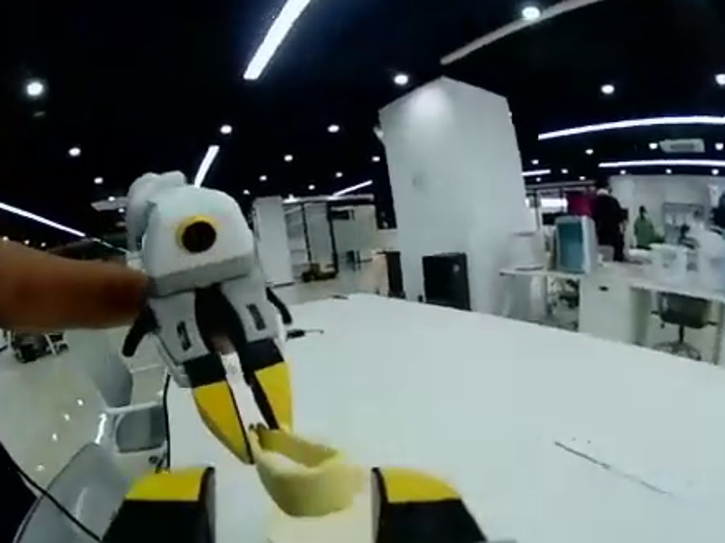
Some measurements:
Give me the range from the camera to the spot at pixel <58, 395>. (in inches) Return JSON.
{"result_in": 95.2}

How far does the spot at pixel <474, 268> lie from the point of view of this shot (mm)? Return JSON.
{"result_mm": 2961}

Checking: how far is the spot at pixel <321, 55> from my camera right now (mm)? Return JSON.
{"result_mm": 2614}

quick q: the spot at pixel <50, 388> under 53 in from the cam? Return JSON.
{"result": false}

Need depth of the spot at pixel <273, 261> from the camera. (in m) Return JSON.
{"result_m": 5.688}

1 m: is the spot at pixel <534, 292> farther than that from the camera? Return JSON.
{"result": true}

